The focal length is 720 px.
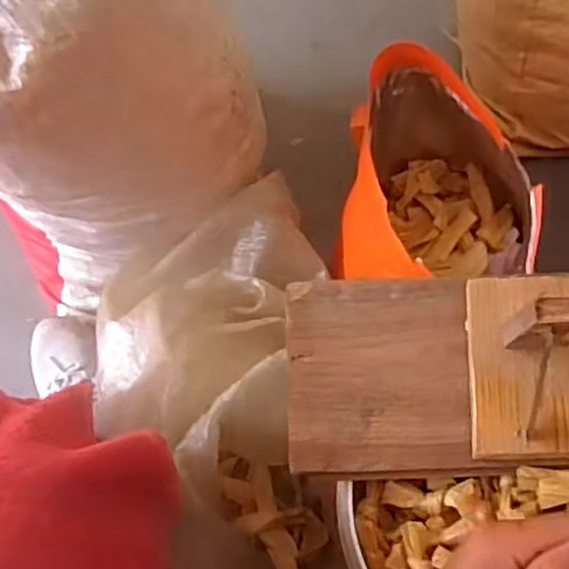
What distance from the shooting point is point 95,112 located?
0.651m

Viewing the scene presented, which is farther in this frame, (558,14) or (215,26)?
(558,14)

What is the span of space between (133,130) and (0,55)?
0.447 feet

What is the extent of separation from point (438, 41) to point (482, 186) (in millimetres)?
292

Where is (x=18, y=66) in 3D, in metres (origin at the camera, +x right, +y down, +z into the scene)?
(-0.193, -0.155, 0.579)

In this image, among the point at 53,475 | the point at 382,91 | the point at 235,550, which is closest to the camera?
the point at 53,475

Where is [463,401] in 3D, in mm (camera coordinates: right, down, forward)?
(142, 94, 554)

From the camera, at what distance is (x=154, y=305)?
71.4cm

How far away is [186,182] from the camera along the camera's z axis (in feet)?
2.564

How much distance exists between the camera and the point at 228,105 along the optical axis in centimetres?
76.3

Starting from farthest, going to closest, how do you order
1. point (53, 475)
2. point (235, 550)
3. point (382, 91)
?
point (382, 91), point (235, 550), point (53, 475)

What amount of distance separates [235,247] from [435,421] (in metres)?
0.340

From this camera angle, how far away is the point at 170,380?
689 millimetres

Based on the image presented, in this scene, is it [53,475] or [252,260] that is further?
[252,260]

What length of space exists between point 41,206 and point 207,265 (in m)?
0.173

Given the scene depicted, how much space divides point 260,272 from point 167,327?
0.134 m

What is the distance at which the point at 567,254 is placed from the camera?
3.327 feet

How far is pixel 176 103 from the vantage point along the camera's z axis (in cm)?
70.2

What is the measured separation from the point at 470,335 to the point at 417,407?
7.3 centimetres

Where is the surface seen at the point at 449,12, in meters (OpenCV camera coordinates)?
(0.229, -0.365, 1.037)

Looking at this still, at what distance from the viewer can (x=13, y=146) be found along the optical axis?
65.4 centimetres

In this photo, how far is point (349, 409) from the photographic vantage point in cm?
55.9
